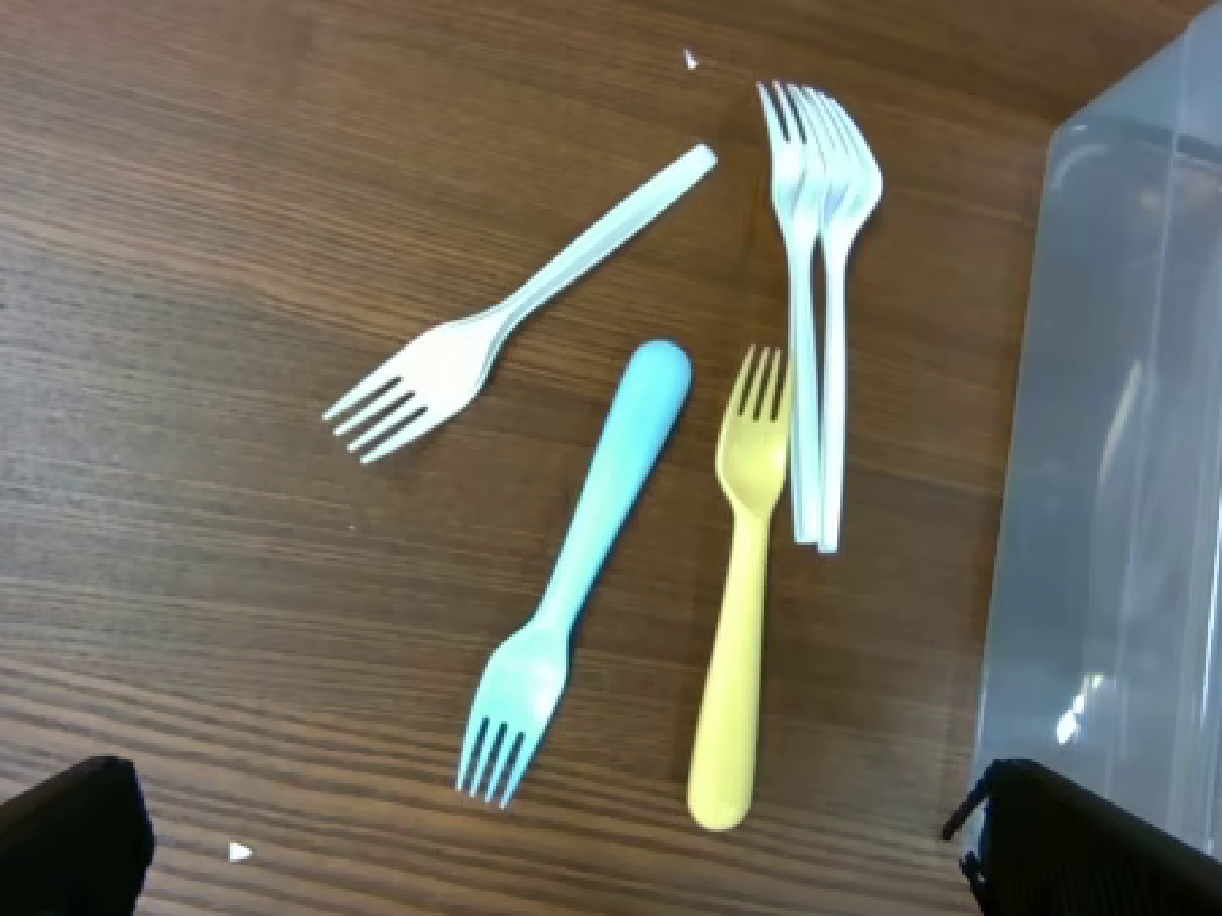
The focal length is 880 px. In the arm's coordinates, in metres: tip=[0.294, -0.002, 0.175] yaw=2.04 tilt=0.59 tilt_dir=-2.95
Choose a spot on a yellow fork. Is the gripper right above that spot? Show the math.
Yellow fork: pixel (757, 418)
Spot straight below the gripper: (455, 657)
Offset right in the image: about 0.102 m
Offset up in the image: about 0.081 m
Image right, in the arm's axes = (cos(yaw), sin(yaw)) = (cos(2.04), sin(2.04)) = (-0.452, 0.892)
Image up, in the arm's axes = (-sin(yaw), cos(yaw)) = (-0.892, -0.452)
Move = offset right * image right + offset up * image up = 0.102 * (-0.452, 0.892) + 0.081 * (-0.892, -0.452) = (-0.118, 0.054) m
New position = tip + move = (0.294, -0.002) + (-0.118, 0.054) = (0.176, 0.052) m
Length of the move = sqrt((-0.118)^2 + 0.054^2) = 0.130 m
Lined up (within 0.02 m)? 0.130 >= 0.02, so no
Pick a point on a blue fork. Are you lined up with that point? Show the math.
Blue fork: pixel (521, 687)
Spot straight below the gripper: (455, 657)
Offset right in the image: about 0.021 m
Offset up in the image: about -0.010 m
Image right, in the arm's axes = (cos(yaw), sin(yaw)) = (cos(2.04), sin(2.04)) = (-0.452, 0.892)
Image up, in the arm's axes = (-sin(yaw), cos(yaw)) = (-0.892, -0.452)
Move = offset right * image right + offset up * image up = 0.021 * (-0.452, 0.892) + (-0.010) * (-0.892, -0.452) = (-0.001, 0.023) m
New position = tip + move = (0.294, -0.002) + (-0.001, 0.023) = (0.293, 0.021) m
Length of the move = sqrt((-0.001)^2 + 0.023^2) = 0.023 m
Lined up (within 0.02 m)? 0.023 >= 0.02, so no
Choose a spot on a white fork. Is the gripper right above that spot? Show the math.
White fork: pixel (424, 383)
Spot straight below the gripper: (455, 657)
Offset right in the image: about -0.012 m
Offset up in the image: about 0.087 m
Image right, in the arm's axes = (cos(yaw), sin(yaw)) = (cos(2.04), sin(2.04)) = (-0.452, 0.892)
Image up, in the arm's axes = (-sin(yaw), cos(yaw)) = (-0.892, -0.452)
Move = offset right * image right + offset up * image up = -0.012 * (-0.452, 0.892) + 0.087 * (-0.892, -0.452) = (-0.072, -0.050) m
New position = tip + move = (0.294, -0.002) + (-0.072, -0.050) = (0.222, -0.052) m
Length of the move = sqrt((-0.072)^2 + (-0.050)^2) = 0.088 m
Lined up (within 0.02 m)? 0.088 >= 0.02, so no
